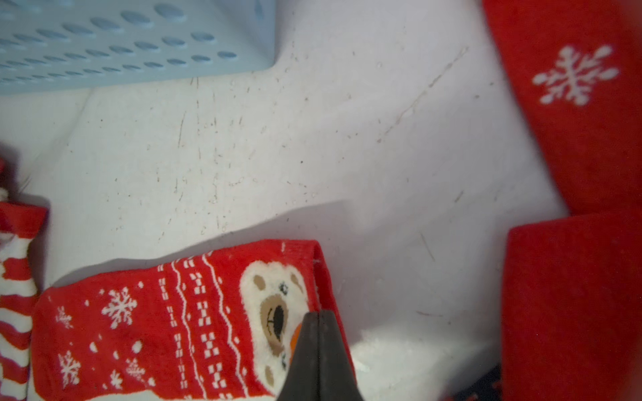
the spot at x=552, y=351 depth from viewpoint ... 3.3 in
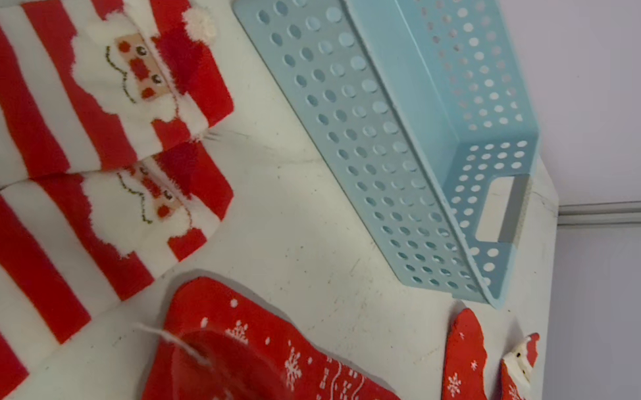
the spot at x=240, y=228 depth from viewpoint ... 10.7 in
